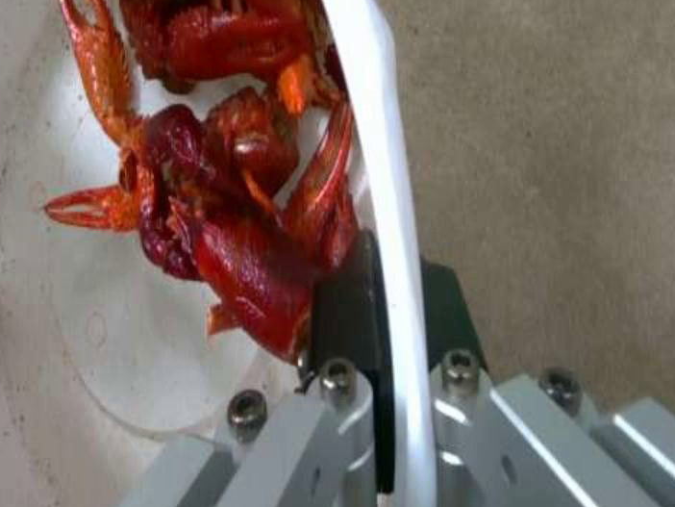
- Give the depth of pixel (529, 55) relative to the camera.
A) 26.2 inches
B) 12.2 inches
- A) 26.2 inches
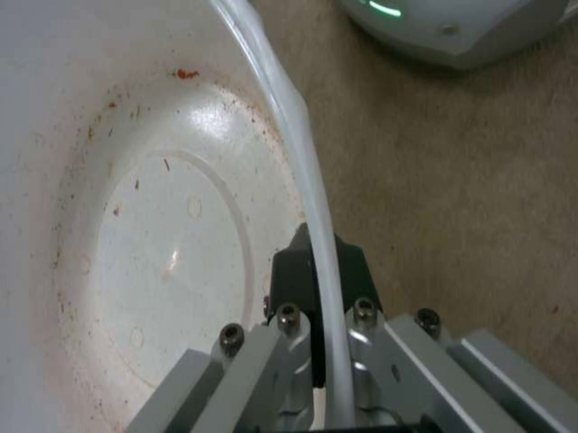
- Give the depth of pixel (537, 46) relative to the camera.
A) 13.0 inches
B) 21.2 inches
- B) 21.2 inches
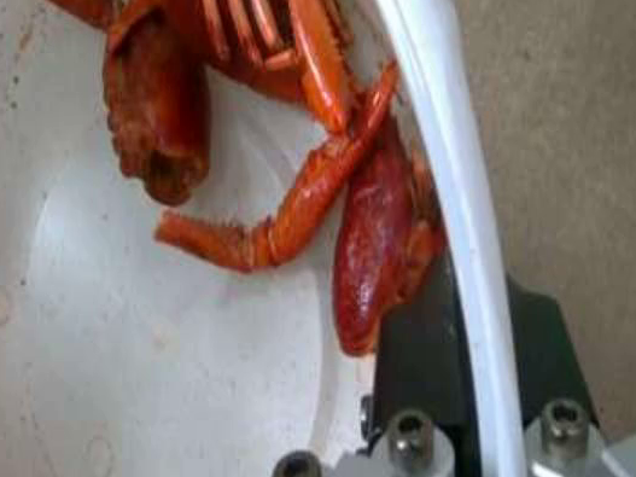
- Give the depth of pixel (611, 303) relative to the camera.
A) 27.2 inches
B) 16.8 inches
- A) 27.2 inches
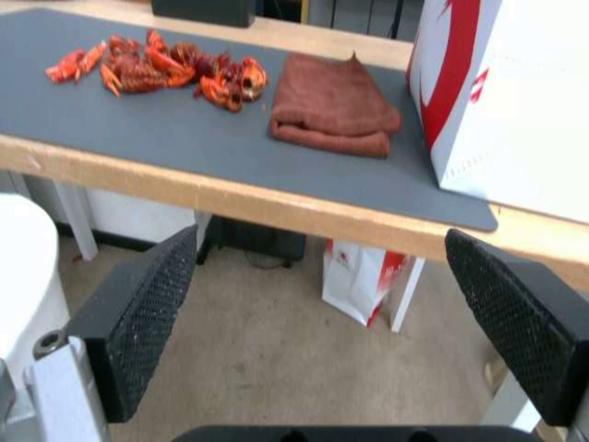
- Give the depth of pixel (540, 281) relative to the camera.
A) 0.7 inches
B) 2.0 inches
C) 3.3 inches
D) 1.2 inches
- C) 3.3 inches
